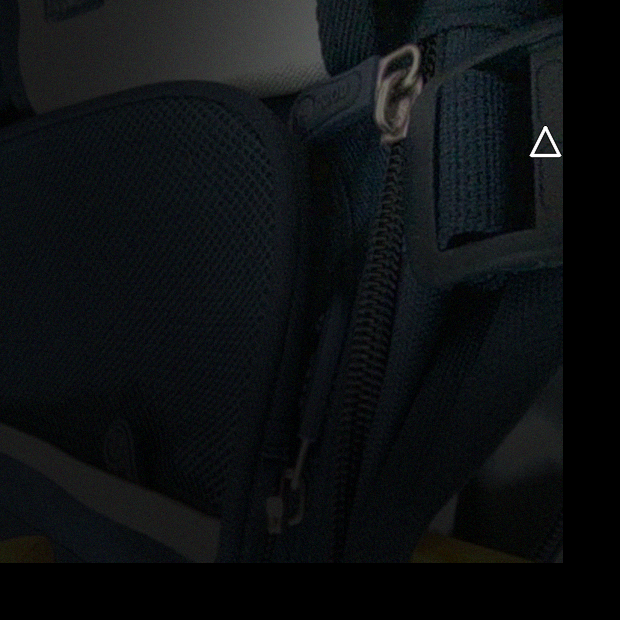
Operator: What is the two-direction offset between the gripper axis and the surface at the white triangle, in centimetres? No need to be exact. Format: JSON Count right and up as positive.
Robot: {"right_cm": 4, "up_cm": 6}
